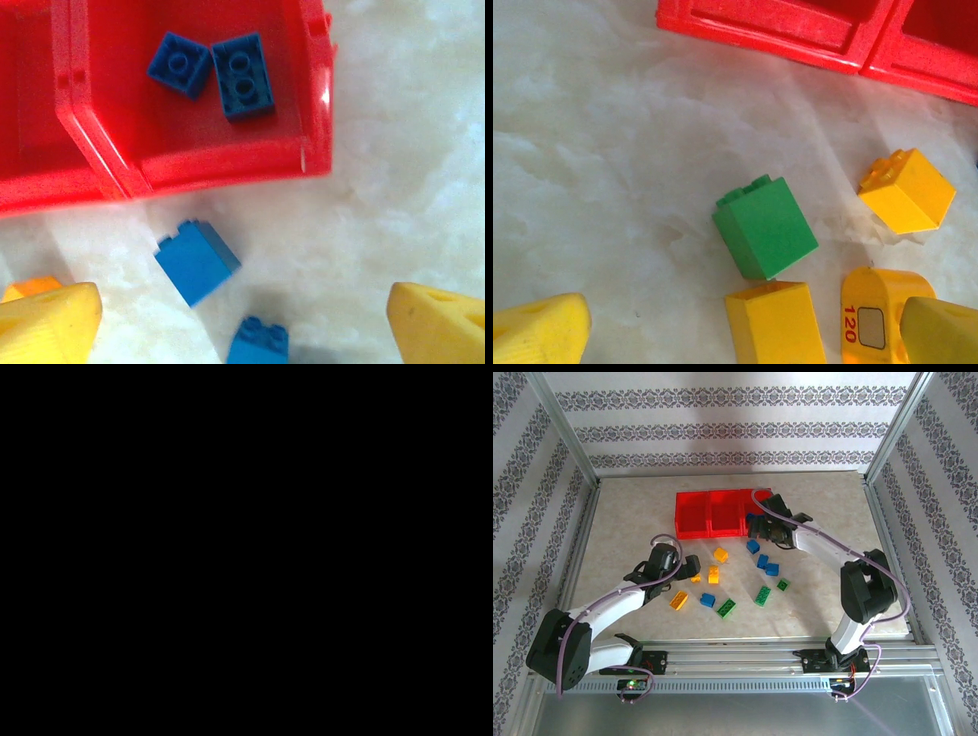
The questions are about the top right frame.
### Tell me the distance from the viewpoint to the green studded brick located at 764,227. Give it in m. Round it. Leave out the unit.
0.14

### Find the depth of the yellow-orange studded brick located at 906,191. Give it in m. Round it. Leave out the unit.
0.18

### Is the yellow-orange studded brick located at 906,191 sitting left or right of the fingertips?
right

